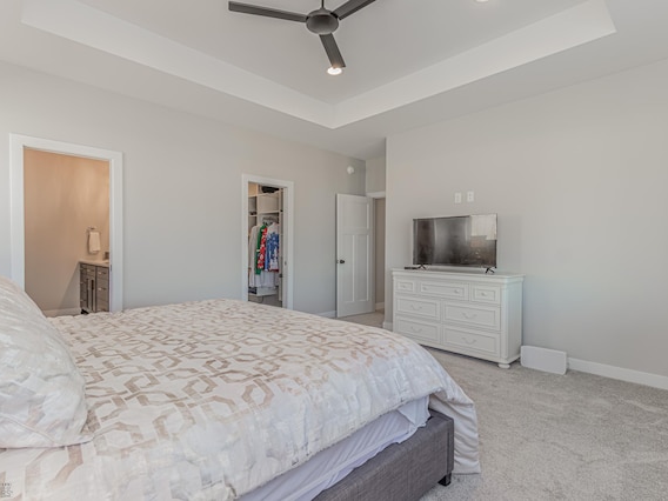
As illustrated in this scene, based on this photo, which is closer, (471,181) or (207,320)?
(207,320)

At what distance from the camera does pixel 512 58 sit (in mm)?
3074

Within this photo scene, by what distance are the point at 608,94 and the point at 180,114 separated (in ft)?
13.3

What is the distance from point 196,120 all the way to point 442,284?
318cm

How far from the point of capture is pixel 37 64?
2.84 meters

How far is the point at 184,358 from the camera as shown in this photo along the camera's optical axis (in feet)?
4.40

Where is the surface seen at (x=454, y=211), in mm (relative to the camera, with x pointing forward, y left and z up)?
(4255, -1378, 451)

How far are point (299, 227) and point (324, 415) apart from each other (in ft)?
13.2

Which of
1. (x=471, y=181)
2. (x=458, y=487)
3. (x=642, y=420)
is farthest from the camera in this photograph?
(x=471, y=181)

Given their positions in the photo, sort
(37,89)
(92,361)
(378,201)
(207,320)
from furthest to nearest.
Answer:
(378,201), (37,89), (207,320), (92,361)

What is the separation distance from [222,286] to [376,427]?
3206mm

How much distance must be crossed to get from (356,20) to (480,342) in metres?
3.02

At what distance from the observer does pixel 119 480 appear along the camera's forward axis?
2.42ft

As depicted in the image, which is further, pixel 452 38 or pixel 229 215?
pixel 229 215

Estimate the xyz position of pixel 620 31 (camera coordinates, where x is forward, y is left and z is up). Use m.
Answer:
(2.61, -1.98, 1.52)

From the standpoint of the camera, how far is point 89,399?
0.95m

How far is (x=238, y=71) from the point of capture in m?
3.52

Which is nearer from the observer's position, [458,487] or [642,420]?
[458,487]

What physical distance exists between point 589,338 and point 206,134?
4.32 m

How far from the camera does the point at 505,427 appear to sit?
2.29m

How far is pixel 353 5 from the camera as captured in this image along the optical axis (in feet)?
7.66

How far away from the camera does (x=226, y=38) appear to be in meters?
3.02

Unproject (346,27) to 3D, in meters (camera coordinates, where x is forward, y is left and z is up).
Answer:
(2.93, -0.10, 1.78)
